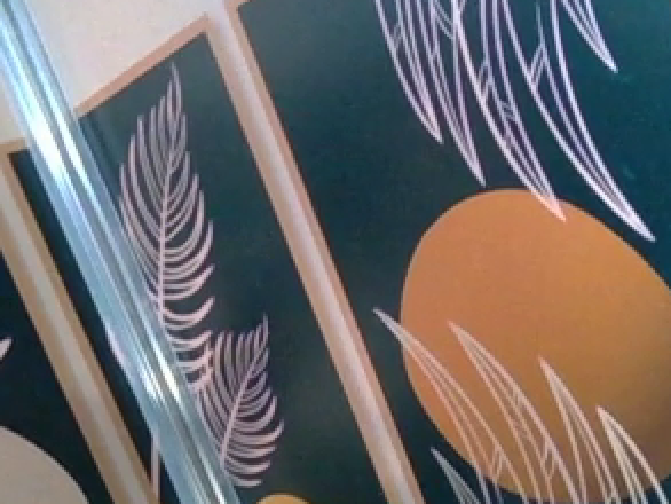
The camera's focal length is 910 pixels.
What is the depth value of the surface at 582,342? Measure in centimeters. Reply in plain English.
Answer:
It's about 58.5 centimetres away.
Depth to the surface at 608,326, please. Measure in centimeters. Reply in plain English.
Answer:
About 56.9 centimetres from the camera.
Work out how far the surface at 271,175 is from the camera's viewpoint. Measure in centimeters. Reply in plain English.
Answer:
The depth is 73.1 centimetres.
